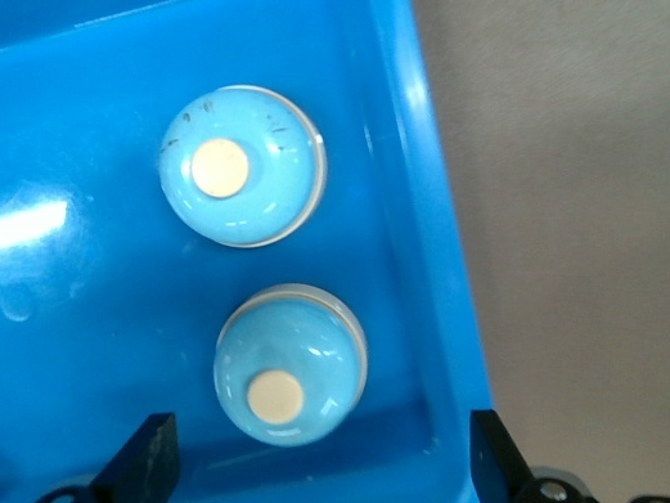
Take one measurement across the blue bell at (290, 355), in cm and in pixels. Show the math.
Actual size ≈ 6.4 cm
Edges: (290, 283), (290, 447)
Apparent size = 447 - 283 = 164 px
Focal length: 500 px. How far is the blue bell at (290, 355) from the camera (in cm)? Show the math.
Depth = focal length * actual size / apparent size = 500 * 6.4 / 164 = 19.5 cm
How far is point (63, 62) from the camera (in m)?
0.208
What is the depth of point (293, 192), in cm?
18.3
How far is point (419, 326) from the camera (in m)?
0.205
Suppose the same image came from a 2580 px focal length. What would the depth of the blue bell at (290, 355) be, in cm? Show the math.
Depth = focal length * actual size / apparent size = 2580 * 6.4 / 164 = 100.7 cm
